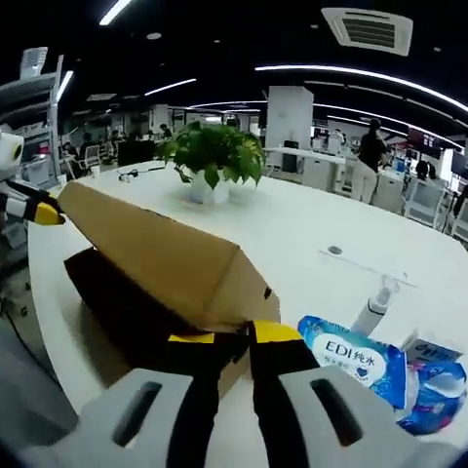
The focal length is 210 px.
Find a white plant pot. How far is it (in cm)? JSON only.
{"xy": [202, 194], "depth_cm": 71.3}
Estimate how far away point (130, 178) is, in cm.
105.0
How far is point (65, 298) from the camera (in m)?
0.28
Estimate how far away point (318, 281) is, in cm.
37.9
